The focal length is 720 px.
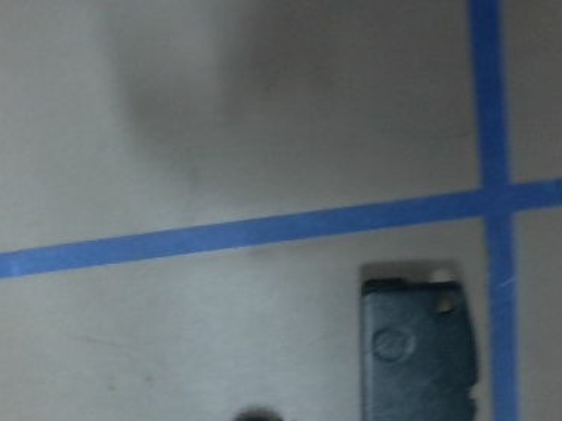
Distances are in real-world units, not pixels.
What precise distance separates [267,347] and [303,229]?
0.162 feet

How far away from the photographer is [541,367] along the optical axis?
0.277m

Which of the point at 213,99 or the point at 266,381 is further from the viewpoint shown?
the point at 266,381

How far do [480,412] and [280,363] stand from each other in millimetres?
80

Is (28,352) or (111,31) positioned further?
(28,352)

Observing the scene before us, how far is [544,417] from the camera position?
285 millimetres

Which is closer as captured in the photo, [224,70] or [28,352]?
[224,70]

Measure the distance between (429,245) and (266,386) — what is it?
0.267ft

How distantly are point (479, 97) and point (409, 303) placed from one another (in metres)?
0.073

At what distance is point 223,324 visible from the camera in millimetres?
264

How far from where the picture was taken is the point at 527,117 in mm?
244

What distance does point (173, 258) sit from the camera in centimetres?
25.4

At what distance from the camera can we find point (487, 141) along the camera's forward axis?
0.246 meters

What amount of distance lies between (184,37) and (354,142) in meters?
0.066

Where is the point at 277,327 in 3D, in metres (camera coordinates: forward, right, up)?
(0.266, -0.002, -0.044)

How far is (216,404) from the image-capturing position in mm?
276

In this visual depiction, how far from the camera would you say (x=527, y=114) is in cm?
24.4

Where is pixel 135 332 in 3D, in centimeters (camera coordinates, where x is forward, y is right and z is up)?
(26.4, -5.5, -4.6)

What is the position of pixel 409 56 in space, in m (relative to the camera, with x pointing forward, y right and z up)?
(0.236, 0.041, 0.050)

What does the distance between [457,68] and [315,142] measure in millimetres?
51

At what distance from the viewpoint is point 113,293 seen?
0.258 meters
